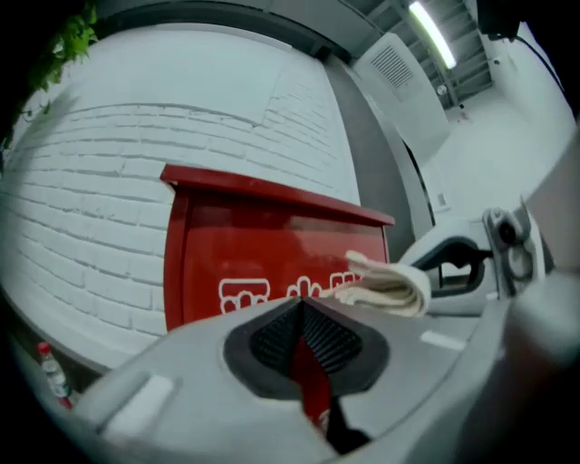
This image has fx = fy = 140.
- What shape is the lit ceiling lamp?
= A long, thin tube
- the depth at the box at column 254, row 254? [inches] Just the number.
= 5.1
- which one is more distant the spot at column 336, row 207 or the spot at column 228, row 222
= spot at column 336, row 207
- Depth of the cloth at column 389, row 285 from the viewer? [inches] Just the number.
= 3.2
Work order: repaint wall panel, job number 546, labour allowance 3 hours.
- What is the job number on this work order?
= The job number is 546.
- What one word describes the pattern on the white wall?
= Brick
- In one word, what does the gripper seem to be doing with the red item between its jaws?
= Holding
